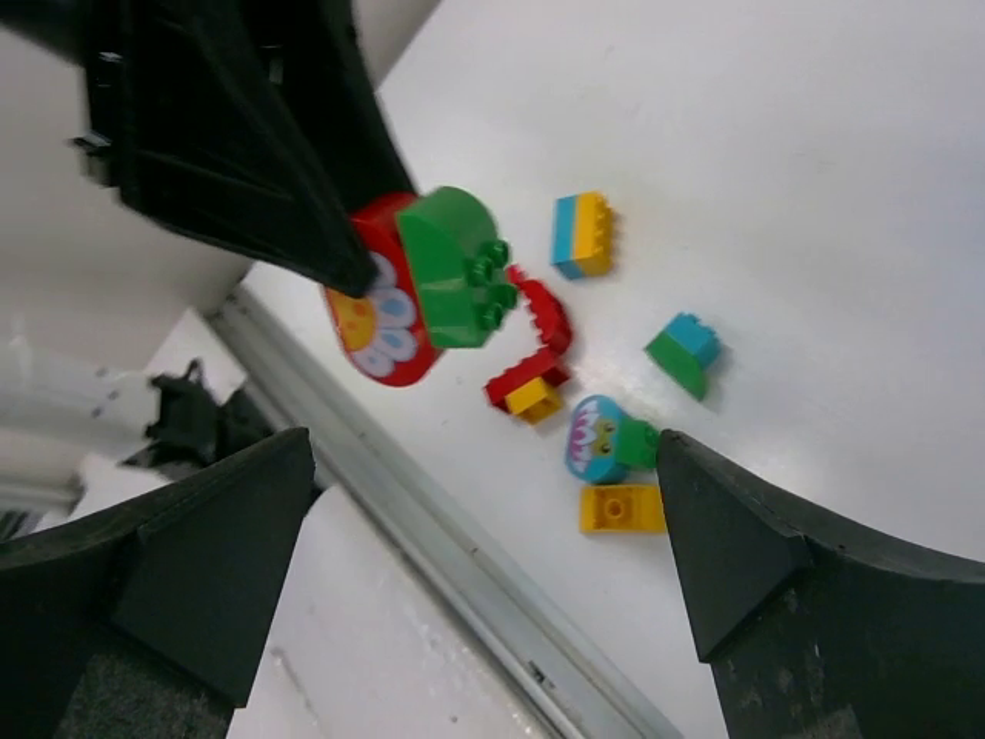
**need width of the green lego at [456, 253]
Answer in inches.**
approx. 1.3 in

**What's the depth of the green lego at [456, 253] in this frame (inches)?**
approx. 7.2 in

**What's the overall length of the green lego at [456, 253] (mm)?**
approx. 53 mm

